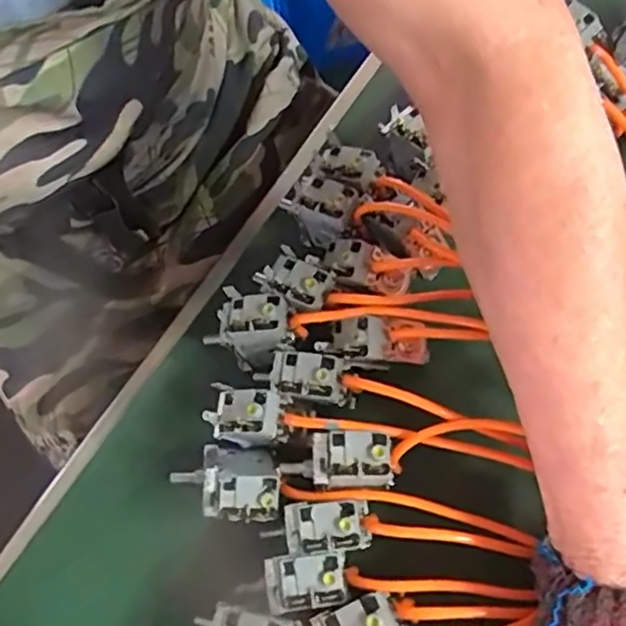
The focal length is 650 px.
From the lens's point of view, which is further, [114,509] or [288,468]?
[114,509]

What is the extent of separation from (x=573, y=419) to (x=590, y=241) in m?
0.071

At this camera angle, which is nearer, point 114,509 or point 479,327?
point 479,327

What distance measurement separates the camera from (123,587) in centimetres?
35.4

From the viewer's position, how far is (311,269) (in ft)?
1.161

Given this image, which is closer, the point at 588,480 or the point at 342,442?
the point at 588,480

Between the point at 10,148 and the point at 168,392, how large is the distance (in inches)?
6.37

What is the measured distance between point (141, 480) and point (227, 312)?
115mm

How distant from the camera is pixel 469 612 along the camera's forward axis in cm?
29.4

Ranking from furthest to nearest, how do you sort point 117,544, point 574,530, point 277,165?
1. point 277,165
2. point 117,544
3. point 574,530

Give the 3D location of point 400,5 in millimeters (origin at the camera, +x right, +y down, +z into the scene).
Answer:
(33, -114, 240)

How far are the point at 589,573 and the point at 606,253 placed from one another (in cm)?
12.7

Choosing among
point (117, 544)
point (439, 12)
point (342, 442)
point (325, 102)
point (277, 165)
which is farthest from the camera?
point (325, 102)

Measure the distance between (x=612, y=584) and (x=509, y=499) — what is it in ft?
0.346

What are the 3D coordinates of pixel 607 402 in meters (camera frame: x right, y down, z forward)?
(0.116, 0.035, 0.256)

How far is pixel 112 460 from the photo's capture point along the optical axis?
38.9 cm

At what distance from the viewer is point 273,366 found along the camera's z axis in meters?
0.352

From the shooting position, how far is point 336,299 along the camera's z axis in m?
0.352

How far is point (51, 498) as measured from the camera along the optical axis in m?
0.382

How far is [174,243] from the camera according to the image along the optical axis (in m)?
0.473

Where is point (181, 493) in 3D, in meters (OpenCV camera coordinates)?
(-0.075, 0.103, 0.369)

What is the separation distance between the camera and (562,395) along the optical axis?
25.8cm

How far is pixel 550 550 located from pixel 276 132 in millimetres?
354
